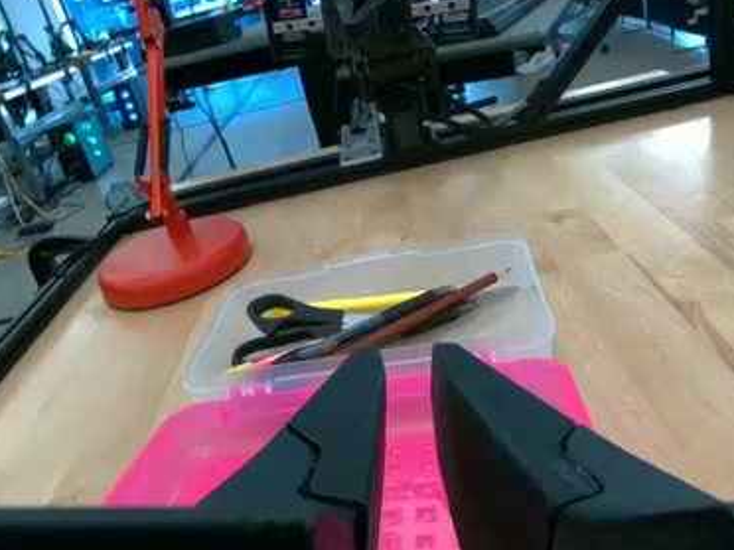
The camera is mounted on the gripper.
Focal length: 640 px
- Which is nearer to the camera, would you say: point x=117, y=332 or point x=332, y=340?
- point x=332, y=340
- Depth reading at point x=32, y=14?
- 193.2 inches
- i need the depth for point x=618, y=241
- 19.2 inches
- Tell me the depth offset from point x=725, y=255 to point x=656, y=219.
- 2.6 inches
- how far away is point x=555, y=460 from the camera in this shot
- 2.6 inches
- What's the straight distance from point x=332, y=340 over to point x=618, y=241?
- 9.2 inches
